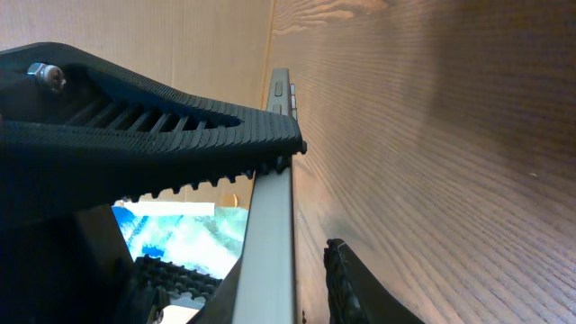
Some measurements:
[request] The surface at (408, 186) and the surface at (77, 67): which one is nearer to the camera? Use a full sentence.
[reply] From the camera's viewpoint, the closer of the surface at (408, 186) and the surface at (77, 67) is the surface at (77, 67).
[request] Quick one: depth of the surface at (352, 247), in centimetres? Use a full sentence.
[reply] Looking through the camera, the surface at (352, 247) is about 26 centimetres away.
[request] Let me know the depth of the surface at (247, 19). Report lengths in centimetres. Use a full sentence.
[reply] The surface at (247, 19) sits 67 centimetres from the camera.
